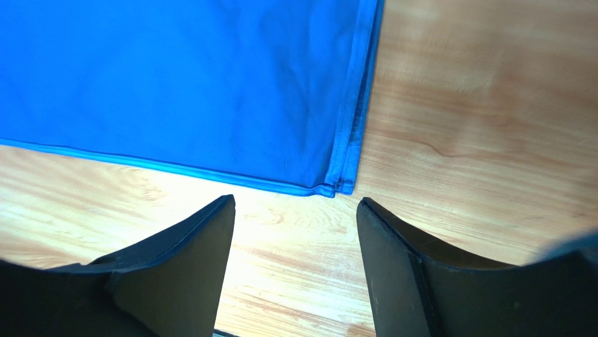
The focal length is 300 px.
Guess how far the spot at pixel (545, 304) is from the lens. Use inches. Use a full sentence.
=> In camera coordinates, the spot at pixel (545, 304) has a depth of 1.6 inches.
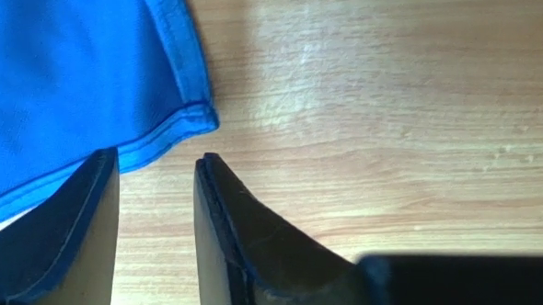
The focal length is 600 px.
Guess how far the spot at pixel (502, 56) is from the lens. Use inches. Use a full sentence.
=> In camera coordinates, the spot at pixel (502, 56) has a depth of 6.6 inches.
